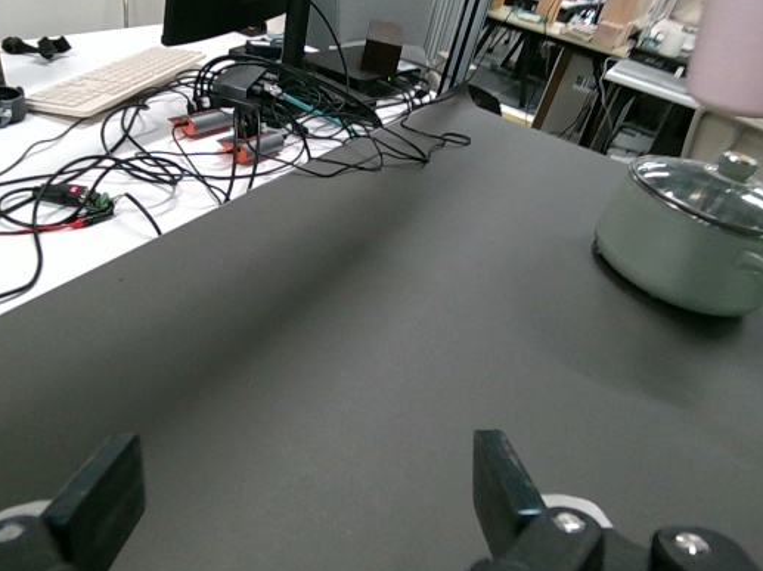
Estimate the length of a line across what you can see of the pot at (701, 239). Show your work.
True size ≈ 21.3 cm
Edge pixels: (665, 300), (749, 160)
Apparent size = √((749 - 665)² + (300 - 160)²) = 163 px
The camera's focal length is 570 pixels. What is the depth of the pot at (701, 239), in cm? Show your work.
Distance = focal length × true size / apparent size = 570 × 21.3 / 163 = 74.5 cm
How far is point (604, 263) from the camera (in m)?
0.845
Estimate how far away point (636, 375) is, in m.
0.639
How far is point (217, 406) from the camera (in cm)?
49.2
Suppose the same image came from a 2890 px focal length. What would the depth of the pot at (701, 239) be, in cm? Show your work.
Distance = focal length × true size / apparent size = 2890 × 21.3 / 163 = 377.7 cm
